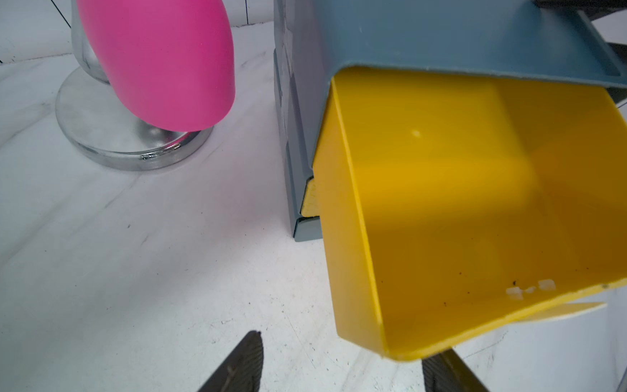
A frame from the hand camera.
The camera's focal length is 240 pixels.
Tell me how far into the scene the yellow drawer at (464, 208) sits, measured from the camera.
16.1cm.
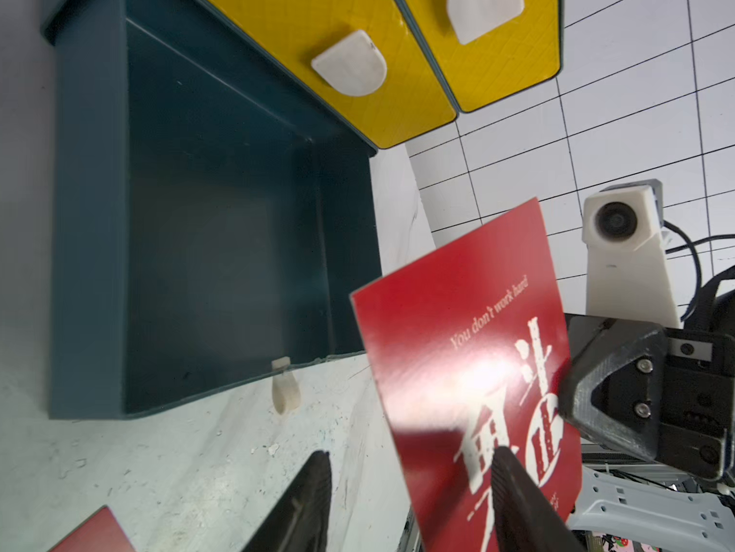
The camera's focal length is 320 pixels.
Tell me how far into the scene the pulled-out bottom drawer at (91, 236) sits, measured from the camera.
13.5cm.
